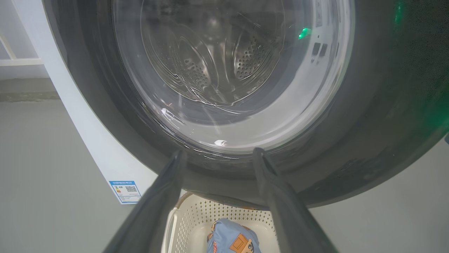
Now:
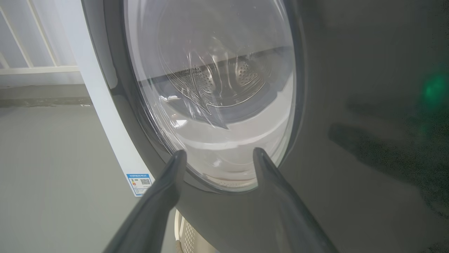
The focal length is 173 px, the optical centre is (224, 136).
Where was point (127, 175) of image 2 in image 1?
[110, 182]
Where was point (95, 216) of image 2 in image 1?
[76, 227]
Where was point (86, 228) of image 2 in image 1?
[66, 240]
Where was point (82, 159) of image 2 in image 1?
[65, 160]
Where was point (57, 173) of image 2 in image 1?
[37, 176]
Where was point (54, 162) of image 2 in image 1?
[35, 163]
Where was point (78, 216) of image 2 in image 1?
[57, 227]
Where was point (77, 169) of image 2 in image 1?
[59, 172]
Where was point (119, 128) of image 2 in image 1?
[95, 131]
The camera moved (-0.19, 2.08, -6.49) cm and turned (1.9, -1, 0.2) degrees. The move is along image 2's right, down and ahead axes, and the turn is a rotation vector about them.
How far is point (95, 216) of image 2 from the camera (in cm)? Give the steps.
In image 1: (76, 227)
Lens distortion: too large to triangulate
Estimated depth ≈ 53.5 cm
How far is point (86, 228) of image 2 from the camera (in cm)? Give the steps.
In image 1: (66, 240)
Lens distortion: too large to triangulate
Estimated depth ≈ 50.6 cm
